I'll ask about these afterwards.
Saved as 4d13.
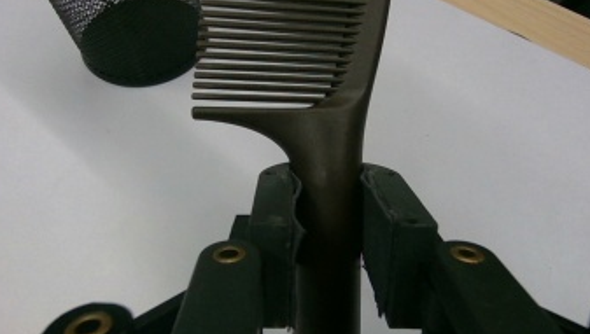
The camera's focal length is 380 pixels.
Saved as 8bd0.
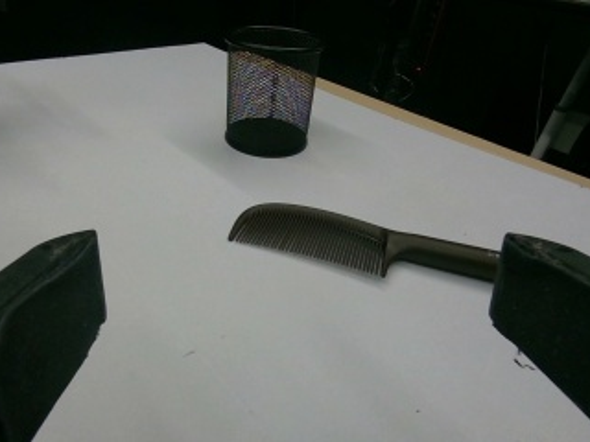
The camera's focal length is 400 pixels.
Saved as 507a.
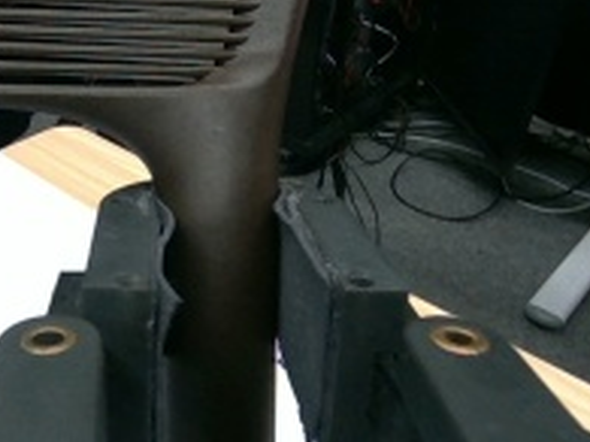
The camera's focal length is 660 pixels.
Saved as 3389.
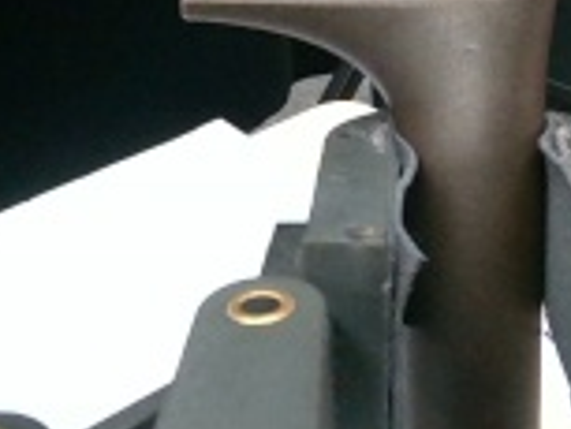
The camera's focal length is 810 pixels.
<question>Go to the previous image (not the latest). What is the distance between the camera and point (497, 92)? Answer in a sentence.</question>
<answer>Relative to the camera, point (497, 92) sits at a depth of 1.606 m.</answer>
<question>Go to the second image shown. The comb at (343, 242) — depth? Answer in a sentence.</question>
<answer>Relative to the camera, the comb at (343, 242) sits at a depth of 0.270 m.</answer>
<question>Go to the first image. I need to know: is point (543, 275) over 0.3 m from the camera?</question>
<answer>No</answer>
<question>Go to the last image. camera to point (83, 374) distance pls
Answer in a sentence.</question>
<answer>The distance from the camera to point (83, 374) comes out to 0.347 m.</answer>
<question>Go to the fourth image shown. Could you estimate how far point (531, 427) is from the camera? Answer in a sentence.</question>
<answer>The camera is separated from point (531, 427) by 0.096 m.</answer>
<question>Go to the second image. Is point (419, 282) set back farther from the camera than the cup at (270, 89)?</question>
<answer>No</answer>
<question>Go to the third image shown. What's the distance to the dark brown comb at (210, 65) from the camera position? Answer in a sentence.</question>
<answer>From the look of it, the dark brown comb at (210, 65) is 0.092 m from the camera.</answer>
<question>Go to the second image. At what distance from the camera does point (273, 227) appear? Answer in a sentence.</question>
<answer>Point (273, 227) lies at roughly 0.278 m from the camera.</answer>
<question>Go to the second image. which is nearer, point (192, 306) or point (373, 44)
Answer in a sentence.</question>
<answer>When point (192, 306) and point (373, 44) are compared by distance to the camera, the closer is point (192, 306).</answer>
